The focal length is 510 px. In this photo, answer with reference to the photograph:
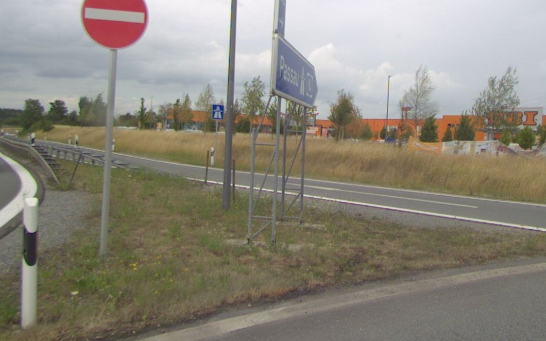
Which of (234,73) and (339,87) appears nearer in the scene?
(234,73)

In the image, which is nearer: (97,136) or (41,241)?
(41,241)

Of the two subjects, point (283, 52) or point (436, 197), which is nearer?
point (283, 52)

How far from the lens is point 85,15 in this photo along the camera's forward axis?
19.3ft

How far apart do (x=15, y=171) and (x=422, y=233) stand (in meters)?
14.3

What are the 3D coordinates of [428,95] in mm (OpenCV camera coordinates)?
(14162, -6529, 45111)

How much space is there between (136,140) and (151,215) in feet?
146

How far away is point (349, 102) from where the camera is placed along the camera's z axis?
157 ft

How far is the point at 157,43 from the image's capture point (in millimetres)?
6066

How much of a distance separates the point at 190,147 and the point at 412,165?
1998 centimetres

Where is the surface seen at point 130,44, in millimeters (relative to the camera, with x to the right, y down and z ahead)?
(-1614, -1392, 5935)

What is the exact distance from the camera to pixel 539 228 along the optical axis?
8.94m

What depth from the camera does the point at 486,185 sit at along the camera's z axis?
1915cm

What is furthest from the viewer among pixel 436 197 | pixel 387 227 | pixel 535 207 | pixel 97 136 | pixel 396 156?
pixel 97 136

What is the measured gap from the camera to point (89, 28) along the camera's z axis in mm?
5902

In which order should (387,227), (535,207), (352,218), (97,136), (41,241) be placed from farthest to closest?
(97,136) > (535,207) > (352,218) > (387,227) > (41,241)

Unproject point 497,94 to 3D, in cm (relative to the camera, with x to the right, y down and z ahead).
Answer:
(1597, -522, 3499)

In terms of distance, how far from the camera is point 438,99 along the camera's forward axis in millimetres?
46041

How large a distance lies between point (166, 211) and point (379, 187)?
28.0 feet

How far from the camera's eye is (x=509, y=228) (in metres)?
8.98

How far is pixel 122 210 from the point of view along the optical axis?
29.3ft

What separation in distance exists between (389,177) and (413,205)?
1071 cm

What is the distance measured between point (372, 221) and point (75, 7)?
6199 mm
